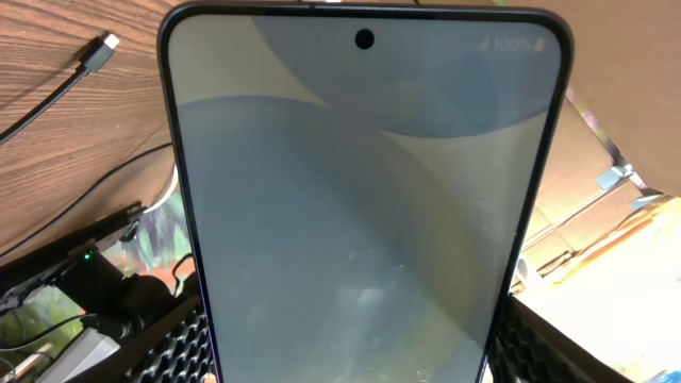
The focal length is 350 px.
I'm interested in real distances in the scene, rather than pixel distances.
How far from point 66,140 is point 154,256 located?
3.195 ft

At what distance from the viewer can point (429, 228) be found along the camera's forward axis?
0.074 metres

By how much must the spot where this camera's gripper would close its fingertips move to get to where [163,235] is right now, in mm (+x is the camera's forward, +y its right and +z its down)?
(1021, -577, 108)

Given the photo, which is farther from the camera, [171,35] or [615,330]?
[615,330]

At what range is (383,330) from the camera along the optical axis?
0.086 metres

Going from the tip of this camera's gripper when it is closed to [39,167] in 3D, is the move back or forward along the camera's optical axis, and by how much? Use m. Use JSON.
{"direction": "forward", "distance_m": 0.189}

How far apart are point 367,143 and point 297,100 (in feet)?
0.051

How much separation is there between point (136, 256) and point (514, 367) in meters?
1.258

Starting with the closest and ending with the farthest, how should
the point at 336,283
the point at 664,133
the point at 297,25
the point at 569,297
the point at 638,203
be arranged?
the point at 297,25 → the point at 336,283 → the point at 664,133 → the point at 638,203 → the point at 569,297

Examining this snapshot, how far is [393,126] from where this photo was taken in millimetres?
65

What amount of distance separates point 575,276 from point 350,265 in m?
1.135

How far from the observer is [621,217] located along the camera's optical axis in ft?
3.083

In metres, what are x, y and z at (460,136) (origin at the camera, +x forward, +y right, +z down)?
(0.066, 0.023, -0.011)

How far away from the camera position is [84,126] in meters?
0.286

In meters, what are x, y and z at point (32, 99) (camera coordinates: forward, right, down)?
(0.220, -0.198, -0.059)

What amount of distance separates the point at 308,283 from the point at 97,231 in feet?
1.775

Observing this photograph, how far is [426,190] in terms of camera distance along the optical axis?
0.071m

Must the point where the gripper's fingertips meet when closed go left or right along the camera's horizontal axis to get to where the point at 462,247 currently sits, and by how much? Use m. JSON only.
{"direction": "right", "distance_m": 0.028}

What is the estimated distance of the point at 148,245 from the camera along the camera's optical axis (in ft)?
3.688

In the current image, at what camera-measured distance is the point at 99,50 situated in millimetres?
223

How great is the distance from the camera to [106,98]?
0.921 ft

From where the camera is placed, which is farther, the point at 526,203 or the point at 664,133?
the point at 664,133

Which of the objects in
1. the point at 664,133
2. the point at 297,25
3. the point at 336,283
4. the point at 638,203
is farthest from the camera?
the point at 638,203

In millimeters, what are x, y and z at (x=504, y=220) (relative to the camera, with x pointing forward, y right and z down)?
(73, 35, 6)

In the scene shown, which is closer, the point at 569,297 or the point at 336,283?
the point at 336,283

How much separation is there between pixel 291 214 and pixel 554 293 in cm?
115.1

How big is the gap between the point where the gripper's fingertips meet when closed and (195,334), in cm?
4.0
